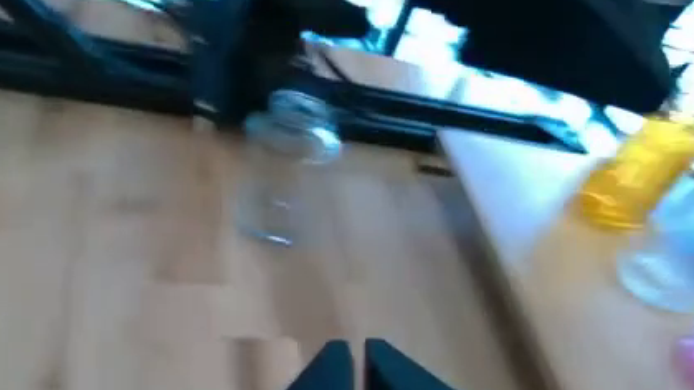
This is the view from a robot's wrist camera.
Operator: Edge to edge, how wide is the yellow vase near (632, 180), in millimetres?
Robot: 48
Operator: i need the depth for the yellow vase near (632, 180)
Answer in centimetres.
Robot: 43.2
